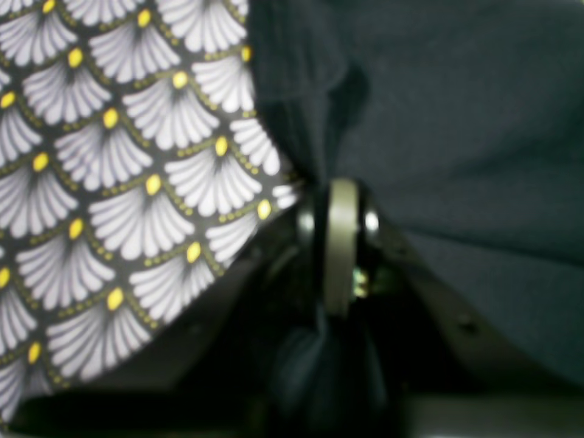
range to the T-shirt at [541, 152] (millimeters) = 117
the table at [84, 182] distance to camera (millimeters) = 124
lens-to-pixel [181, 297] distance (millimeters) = 116
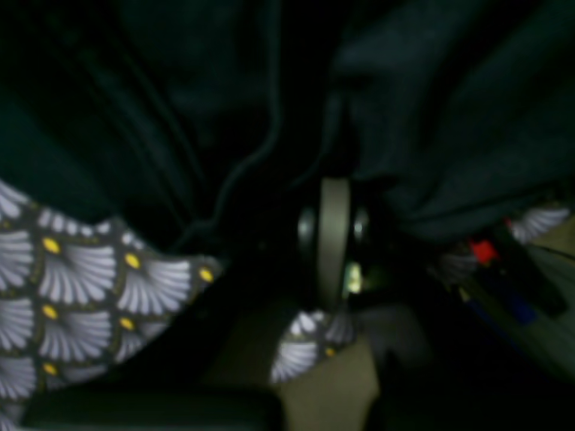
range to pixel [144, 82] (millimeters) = 100
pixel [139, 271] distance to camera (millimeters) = 125
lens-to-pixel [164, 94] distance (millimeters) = 101
